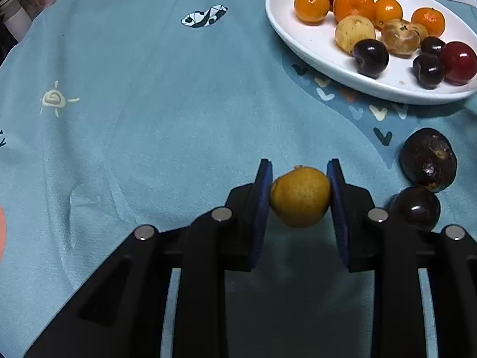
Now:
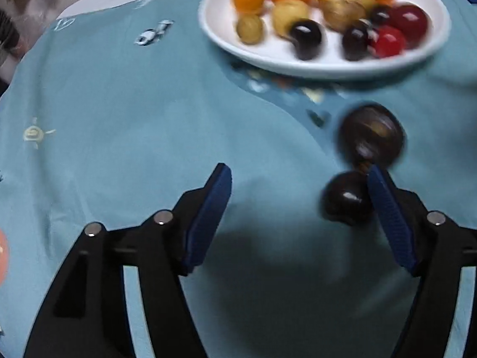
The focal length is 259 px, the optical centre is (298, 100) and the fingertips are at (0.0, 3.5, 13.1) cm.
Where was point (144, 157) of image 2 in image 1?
[200, 150]
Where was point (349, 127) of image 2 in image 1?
[414, 148]
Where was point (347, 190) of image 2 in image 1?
[416, 206]
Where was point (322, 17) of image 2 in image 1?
[382, 38]
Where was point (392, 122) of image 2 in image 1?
[450, 148]
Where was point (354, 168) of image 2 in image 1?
[418, 186]
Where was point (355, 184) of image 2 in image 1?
[423, 201]
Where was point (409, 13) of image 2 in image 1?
[461, 51]
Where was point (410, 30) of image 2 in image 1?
[461, 67]
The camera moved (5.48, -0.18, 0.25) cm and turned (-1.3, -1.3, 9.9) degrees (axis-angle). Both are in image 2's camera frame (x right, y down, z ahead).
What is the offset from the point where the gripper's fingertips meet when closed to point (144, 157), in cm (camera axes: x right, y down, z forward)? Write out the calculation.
Match in image 1: (200, 150)
Lens distortion: too large to triangulate
Estimated depth ≈ 15.6 cm
Right of the camera ≈ -10.9 cm
Down from the camera ≈ 4.1 cm
Offset = (right, down, depth) - fingertips = (-10.9, 4.1, 15.6) - (0.0, 3.5, 13.1) = (-10.9, 0.6, 2.5) cm
Between the fingers? no
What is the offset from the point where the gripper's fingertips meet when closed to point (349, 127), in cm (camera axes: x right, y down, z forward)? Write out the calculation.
Match in image 1: (414, 148)
Lens distortion: too large to triangulate
Estimated depth ≈ 14.8 cm
Right of the camera = (x - centre x) · depth / focal length = (349 - 298) · 14.8 / 259 = 2.9 cm
Down from the camera = (y - centre y) · depth / focal length = (127 - 100) · 14.8 / 259 = 1.5 cm
Offset = (right, down, depth) - fingertips = (2.9, 1.5, 14.8) - (0.0, 3.5, 13.1) = (2.9, -2.0, 1.7) cm
Between the fingers? no
